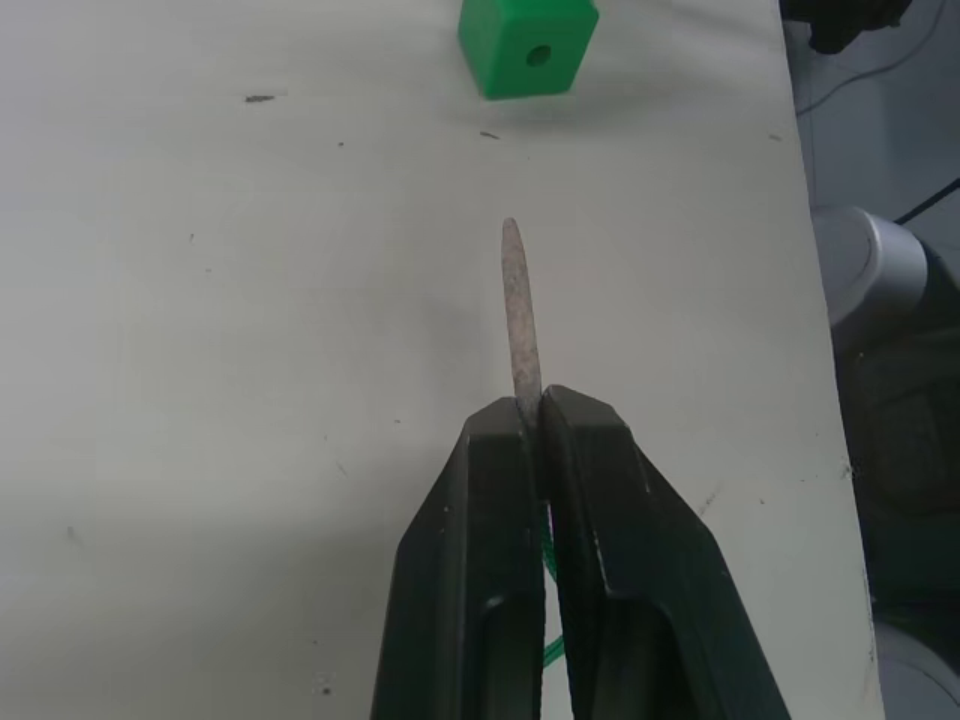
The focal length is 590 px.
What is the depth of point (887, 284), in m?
0.308
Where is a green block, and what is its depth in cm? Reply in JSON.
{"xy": [528, 44], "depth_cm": 15.5}
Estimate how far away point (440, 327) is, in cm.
13.4
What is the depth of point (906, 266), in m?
0.313
